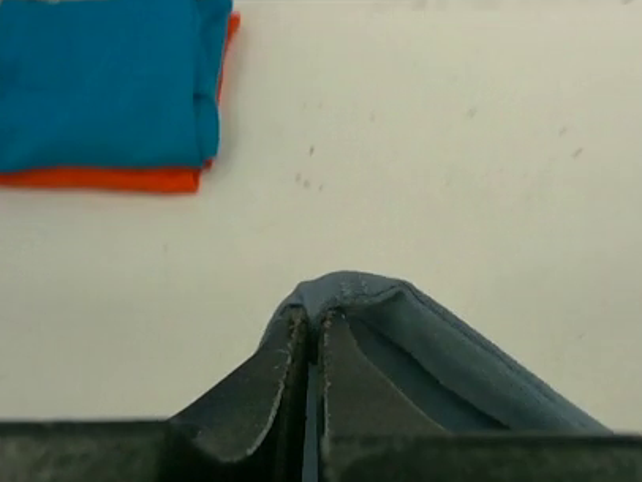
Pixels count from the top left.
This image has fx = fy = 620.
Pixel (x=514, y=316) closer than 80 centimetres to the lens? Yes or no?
yes
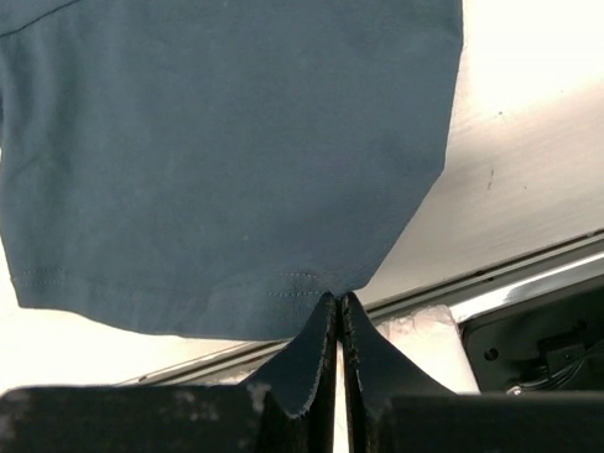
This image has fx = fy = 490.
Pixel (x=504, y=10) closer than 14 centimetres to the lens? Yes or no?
no
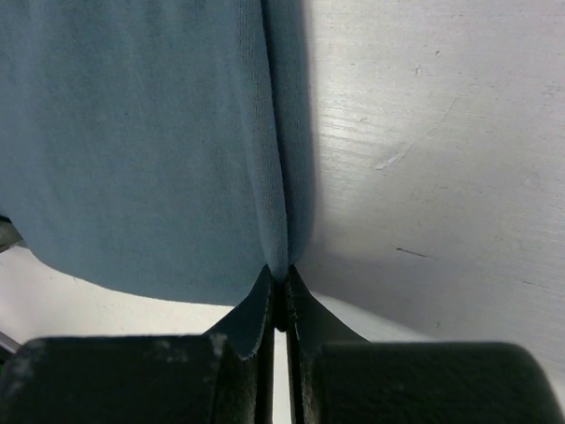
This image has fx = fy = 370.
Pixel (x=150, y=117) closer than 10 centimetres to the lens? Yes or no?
no
